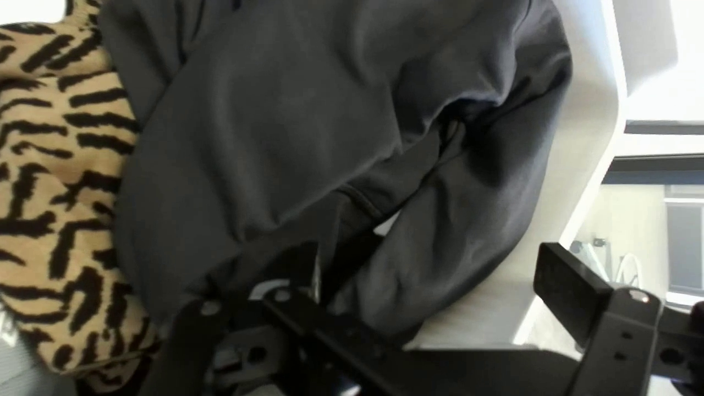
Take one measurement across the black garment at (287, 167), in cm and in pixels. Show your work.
Real span ≈ 16.4 cm
Opposite edges: (126, 167), (544, 167)
Apparent span = 544 - 126 = 418 px
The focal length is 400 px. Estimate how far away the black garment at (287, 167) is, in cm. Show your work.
Depth = focal length × real span / apparent span = 400 × 16.4 / 418 = 15.7 cm
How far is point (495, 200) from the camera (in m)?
0.160
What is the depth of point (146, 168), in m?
0.137
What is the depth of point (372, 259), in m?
0.152
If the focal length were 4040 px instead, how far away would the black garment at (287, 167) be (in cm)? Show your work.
Depth = focal length × real span / apparent span = 4040 × 16.4 / 418 = 158.5 cm
